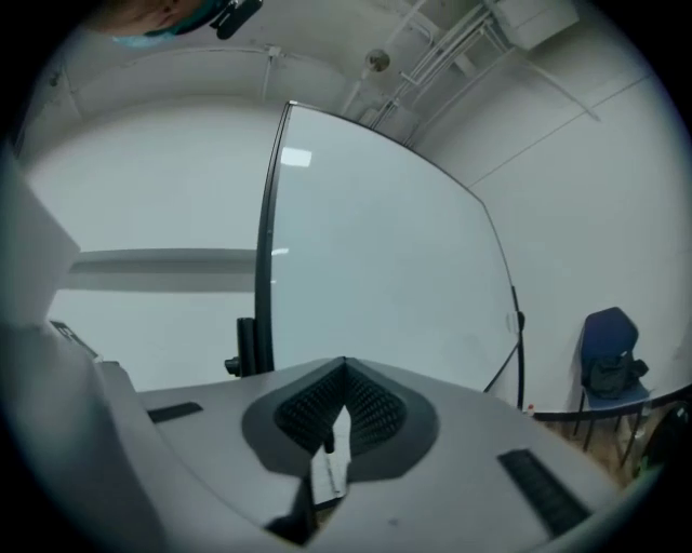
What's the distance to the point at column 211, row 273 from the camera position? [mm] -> I'd estimate 645 mm.
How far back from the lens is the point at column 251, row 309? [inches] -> 27.7 in from the camera.
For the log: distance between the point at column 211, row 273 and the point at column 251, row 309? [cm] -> ~26.1 cm
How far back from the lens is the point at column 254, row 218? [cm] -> Estimated at 68.3 cm.
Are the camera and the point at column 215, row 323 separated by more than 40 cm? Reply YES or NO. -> YES
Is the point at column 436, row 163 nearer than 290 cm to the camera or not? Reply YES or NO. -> YES
